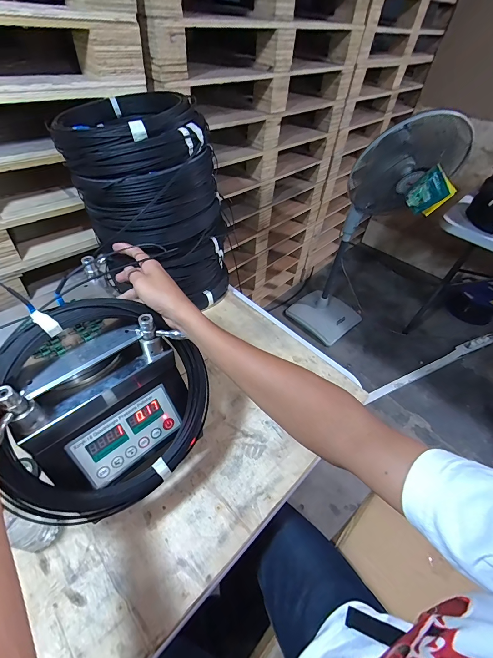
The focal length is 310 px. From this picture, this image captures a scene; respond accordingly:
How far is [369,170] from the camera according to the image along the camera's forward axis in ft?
4.232

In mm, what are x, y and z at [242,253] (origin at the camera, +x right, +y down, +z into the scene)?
(-20, -396, 1595)

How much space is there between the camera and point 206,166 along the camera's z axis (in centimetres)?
68.1

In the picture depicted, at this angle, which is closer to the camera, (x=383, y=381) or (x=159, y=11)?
(x=159, y=11)

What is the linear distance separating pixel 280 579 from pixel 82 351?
20.30 inches

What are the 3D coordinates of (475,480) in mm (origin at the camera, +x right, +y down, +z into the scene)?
(180, 119, 240)

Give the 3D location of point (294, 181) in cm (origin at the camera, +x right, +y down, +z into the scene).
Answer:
(24.3, -74.8, 154.8)

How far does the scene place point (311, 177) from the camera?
158.7 centimetres

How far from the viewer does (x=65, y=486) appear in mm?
415

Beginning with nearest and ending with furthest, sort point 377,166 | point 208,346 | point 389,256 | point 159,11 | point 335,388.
point 335,388 < point 208,346 < point 159,11 < point 377,166 < point 389,256

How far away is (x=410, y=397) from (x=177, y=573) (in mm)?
1516

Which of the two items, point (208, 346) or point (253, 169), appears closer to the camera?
point (208, 346)

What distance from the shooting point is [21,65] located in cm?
87.6

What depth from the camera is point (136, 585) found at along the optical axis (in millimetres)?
464

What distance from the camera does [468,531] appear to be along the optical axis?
0.221m

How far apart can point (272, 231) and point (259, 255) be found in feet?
0.469

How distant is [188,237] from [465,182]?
6.336ft

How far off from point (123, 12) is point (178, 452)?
0.921 metres

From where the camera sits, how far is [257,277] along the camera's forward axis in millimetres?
1711

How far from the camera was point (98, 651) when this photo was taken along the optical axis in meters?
0.416

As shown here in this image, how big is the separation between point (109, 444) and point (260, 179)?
1.194m

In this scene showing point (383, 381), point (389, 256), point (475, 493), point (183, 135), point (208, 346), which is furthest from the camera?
point (389, 256)

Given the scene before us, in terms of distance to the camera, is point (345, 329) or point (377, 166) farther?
point (345, 329)
